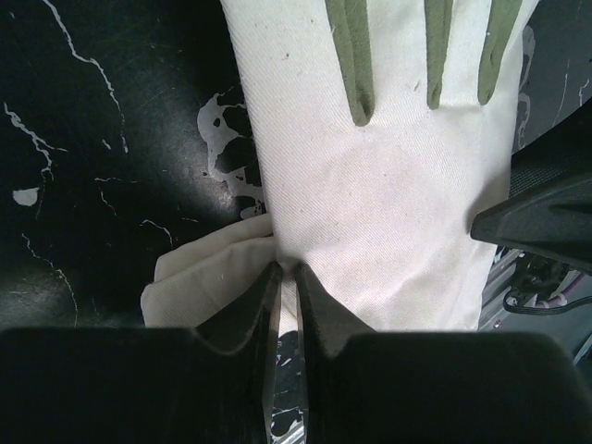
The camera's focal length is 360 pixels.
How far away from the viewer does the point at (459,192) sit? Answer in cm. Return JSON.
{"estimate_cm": 16.9}
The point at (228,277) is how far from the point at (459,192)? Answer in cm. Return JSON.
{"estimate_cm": 11.3}
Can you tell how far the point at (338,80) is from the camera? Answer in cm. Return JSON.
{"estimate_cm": 11.6}
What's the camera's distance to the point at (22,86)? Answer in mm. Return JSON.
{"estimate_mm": 85}
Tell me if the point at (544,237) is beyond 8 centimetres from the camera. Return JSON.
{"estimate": true}
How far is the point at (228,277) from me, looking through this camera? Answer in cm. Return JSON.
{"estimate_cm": 13.5}
